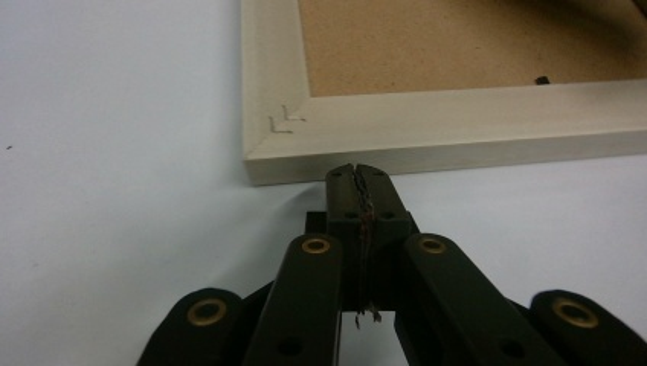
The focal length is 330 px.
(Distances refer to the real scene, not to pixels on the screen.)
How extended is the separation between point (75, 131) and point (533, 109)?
177 millimetres

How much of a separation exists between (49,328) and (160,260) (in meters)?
0.03

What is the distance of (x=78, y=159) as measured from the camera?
12.0 centimetres

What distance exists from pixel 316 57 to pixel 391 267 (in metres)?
0.10

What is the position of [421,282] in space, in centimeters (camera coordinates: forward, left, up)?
(6.3, -1.9, -1.9)

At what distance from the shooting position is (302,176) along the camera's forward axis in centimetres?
10.5

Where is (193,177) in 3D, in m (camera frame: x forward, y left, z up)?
(0.119, 0.047, 0.002)

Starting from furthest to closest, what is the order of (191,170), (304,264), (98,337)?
(191,170), (98,337), (304,264)

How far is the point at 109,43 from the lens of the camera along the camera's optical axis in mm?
146

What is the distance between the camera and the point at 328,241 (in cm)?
7.2

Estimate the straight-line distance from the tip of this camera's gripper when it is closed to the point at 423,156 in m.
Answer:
0.03

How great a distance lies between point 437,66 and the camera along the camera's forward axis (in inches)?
5.69

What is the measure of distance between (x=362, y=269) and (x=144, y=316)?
0.07m

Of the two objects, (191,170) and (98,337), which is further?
(191,170)

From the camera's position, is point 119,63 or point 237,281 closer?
point 237,281

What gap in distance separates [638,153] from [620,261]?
5.1 centimetres

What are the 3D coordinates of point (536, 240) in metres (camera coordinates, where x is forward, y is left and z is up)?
(0.115, -0.074, -0.020)

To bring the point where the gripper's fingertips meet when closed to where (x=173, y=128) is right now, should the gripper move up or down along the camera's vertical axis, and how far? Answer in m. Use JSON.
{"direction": "up", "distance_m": 0.023}

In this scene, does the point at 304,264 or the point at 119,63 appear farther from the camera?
the point at 119,63

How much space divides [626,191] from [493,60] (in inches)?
2.98

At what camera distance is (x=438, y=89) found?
0.13 m

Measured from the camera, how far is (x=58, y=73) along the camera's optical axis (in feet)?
0.45

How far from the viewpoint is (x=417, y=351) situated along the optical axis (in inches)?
2.66

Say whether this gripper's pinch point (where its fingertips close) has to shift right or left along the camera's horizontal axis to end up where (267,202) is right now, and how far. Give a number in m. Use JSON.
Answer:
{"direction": "left", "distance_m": 0.029}

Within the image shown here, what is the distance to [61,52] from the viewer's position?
5.58 inches

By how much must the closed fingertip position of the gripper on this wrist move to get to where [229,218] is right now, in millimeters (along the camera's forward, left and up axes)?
(2, 42, -10)

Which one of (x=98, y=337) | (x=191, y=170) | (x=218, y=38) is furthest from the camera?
(x=218, y=38)
